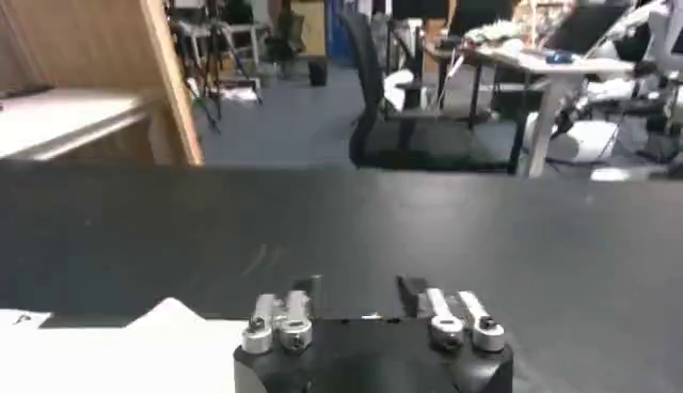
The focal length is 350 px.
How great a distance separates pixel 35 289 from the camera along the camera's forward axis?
0.999 ft

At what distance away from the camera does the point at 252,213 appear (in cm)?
41.3

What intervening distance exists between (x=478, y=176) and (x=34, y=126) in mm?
960

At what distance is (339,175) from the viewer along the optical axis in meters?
0.498

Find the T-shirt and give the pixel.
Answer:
(118, 352)

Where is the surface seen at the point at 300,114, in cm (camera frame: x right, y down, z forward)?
(-49.6, -97.4, 394.3)

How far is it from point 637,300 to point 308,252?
0.922ft

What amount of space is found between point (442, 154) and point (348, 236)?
1.209 metres

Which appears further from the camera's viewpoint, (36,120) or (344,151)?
(344,151)

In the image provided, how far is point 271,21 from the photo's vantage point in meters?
6.175

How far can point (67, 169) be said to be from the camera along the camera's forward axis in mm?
543

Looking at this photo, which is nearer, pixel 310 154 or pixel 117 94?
pixel 117 94

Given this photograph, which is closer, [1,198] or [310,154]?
[1,198]

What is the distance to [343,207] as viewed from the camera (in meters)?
0.417

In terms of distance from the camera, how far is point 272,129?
137.32 inches

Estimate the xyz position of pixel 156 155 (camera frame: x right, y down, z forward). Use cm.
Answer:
(-63.0, -15.3, 116.0)

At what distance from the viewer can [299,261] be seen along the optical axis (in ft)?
1.089

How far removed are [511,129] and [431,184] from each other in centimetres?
309.2
